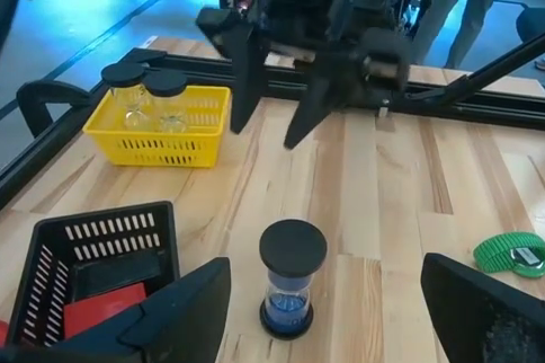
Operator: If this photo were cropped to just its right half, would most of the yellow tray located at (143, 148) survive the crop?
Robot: no
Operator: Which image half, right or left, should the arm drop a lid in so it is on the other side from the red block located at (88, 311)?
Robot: right
